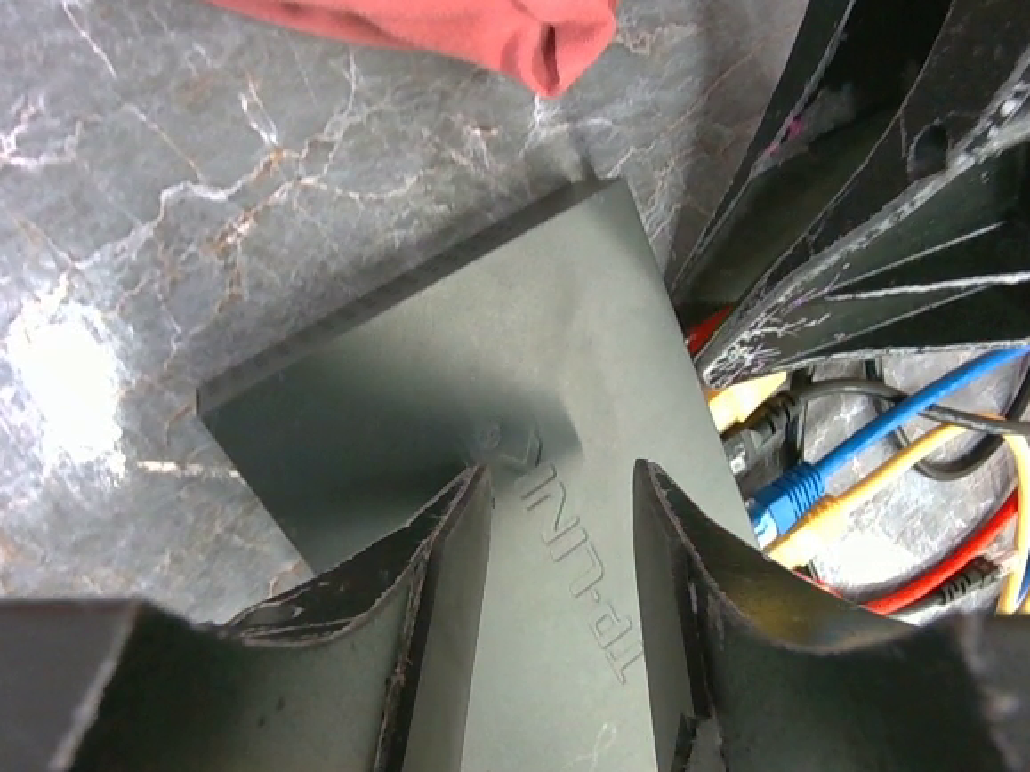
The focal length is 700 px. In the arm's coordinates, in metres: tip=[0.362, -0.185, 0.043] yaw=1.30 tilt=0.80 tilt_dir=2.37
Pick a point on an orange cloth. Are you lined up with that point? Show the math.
Orange cloth: at (538, 22)
Spot straight below the gripper: (536, 467)
Offset right in the image ≈ -0.001 m
Offset up in the image ≈ 0.092 m
Image right, in the arm's axes = (cos(yaw), sin(yaw)) = (cos(1.30), sin(1.30)) = (0.267, 0.964)
Image up, in the arm's axes = (-sin(yaw), cos(yaw)) = (-0.964, 0.267)
Move = offset right · image right + offset up · image up = -0.001 · (0.267, 0.964) + 0.092 · (-0.964, 0.267) = (-0.089, 0.024) m
Goal = tip + move = (0.362, -0.185) + (-0.089, 0.024) = (0.273, -0.161) m
Distance to move = √((-0.089)² + 0.024²) = 0.092 m
Lined up (within 0.02 m)? 0.092 ≥ 0.02, so no
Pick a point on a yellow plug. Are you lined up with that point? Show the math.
Yellow plug: at (730, 404)
Spot straight below the gripper: (536, 467)
Offset right in the image ≈ 0.063 m
Offset up in the image ≈ 0.006 m
Image right, in the arm's axes = (cos(yaw), sin(yaw)) = (cos(1.30), sin(1.30)) = (0.267, 0.964)
Image up, in the arm's axes = (-sin(yaw), cos(yaw)) = (-0.964, 0.267)
Move = offset right · image right + offset up · image up = 0.063 · (0.267, 0.964) + 0.006 · (-0.964, 0.267) = (0.011, 0.062) m
Goal = tip + move = (0.362, -0.185) + (0.011, 0.062) = (0.373, -0.123) m
Distance to move = √(0.011² + 0.062²) = 0.063 m
Lined up (within 0.02 m)? 0.063 ≥ 0.02, so no
